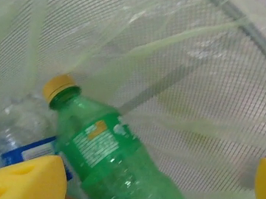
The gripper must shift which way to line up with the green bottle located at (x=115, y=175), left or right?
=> Left
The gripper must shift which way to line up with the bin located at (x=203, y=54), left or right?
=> Right
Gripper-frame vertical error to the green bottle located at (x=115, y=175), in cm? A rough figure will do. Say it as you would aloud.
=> Down: nine centimetres
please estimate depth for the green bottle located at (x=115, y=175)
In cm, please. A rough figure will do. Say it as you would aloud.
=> Twenty-two centimetres
